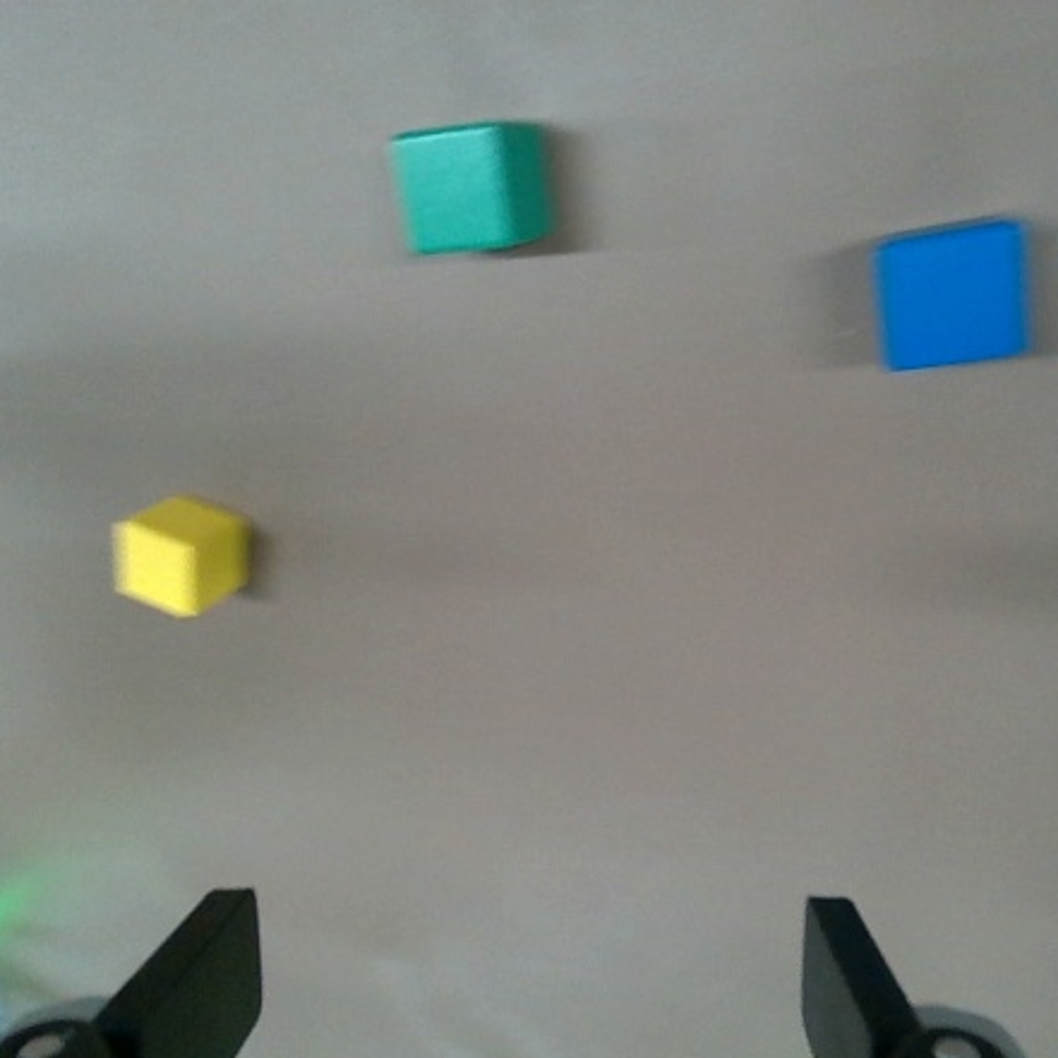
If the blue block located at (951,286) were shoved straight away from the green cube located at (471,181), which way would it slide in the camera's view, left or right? right
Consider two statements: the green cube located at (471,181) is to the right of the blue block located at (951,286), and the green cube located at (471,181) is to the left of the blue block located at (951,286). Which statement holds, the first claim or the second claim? the second claim
